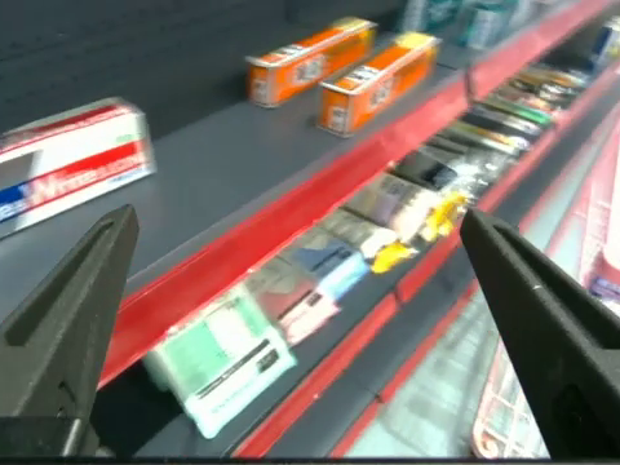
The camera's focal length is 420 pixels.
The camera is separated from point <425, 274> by 35.0 inches.
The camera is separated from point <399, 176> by 37.1 inches.
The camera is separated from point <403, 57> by 17.2 inches.
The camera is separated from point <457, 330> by 53.7 inches.
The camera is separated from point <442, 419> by 45.9 inches.
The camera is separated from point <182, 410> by 24.0 inches.
